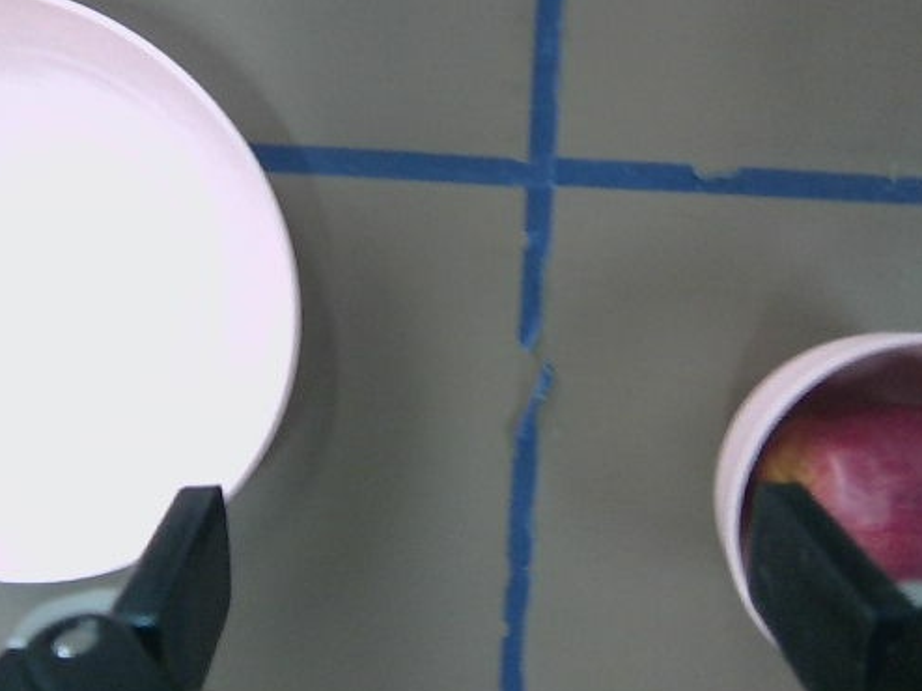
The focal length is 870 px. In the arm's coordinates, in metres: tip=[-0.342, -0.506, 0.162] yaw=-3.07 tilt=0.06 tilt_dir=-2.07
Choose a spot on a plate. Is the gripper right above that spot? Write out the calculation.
Plate: pixel (55, 271)
Spot straight below the gripper: (450, 333)
Offset right in the picture ≈ -0.140 m
Offset up in the picture ≈ 0.025 m
Picture right, in the arm's axes = (cos(yaw), sin(yaw)) = (cos(-3.07), sin(-3.07)) = (-0.997, -0.072)
Picture up, in the arm's axes = (-sin(yaw), cos(yaw)) = (0.072, -0.997)
Move = offset right × picture right + offset up × picture up = -0.140 × (-0.997, -0.072) + 0.025 × (0.072, -0.997) = (0.141, -0.015) m
New position = tip + move = (-0.342, -0.506) + (0.141, -0.015) = (-0.201, -0.521) m
Length of the move = √(0.141² + (-0.015)²) = 0.142 m
Lined up (within 0.02 m)? 0.142 ≥ 0.02, so no
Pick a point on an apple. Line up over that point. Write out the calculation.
Apple: pixel (913, 477)
Spot straight below the gripper: (450, 333)
Offset right in the picture ≈ 0.143 m
Offset up in the picture ≈ -0.037 m
Picture right, in the arm's axes = (cos(yaw), sin(yaw)) = (cos(-3.07), sin(-3.07)) = (-0.997, -0.072)
Picture up, in the arm's axes = (-sin(yaw), cos(yaw)) = (0.072, -0.997)
Move = offset right × picture right + offset up × picture up = 0.143 × (-0.997, -0.072) + (-0.037) × (0.072, -0.997) = (-0.145, 0.027) m
New position = tip + move = (-0.342, -0.506) + (-0.145, 0.027) = (-0.487, -0.479) m
Length of the move = √((-0.145)² + 0.027²) = 0.147 m
Lined up before the move (within 0.02 m)? 0.147 ≥ 0.02, so no
